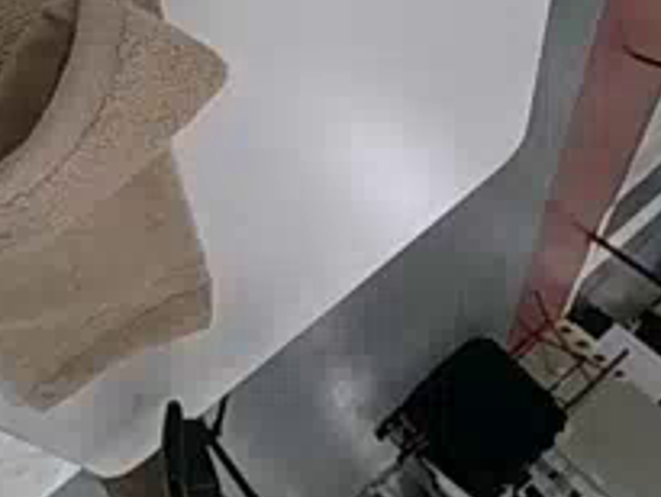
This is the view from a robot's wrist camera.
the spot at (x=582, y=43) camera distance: 298.3 centimetres.
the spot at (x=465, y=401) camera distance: 477.9 centimetres.
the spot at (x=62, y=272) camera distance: 42.6 centimetres.
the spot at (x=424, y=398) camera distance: 487.2 centimetres.
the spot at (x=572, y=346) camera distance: 588.3 centimetres.
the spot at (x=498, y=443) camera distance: 462.1 centimetres.
